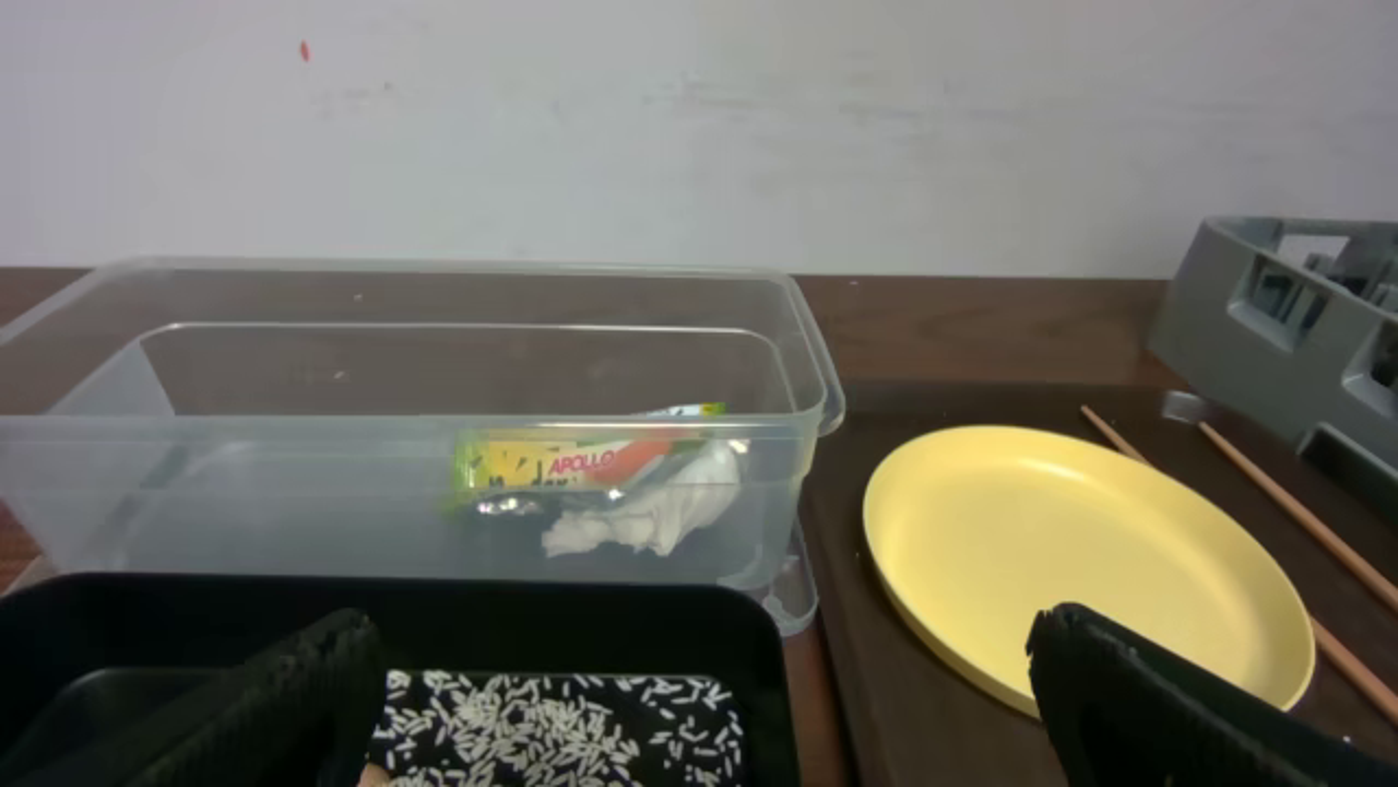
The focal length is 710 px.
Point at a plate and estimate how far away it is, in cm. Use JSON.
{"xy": [1021, 523], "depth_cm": 35.7}
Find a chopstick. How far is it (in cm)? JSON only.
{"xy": [1346, 663], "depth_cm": 29.4}
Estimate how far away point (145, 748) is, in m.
0.063
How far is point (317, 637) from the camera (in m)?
0.085
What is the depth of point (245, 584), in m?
0.252
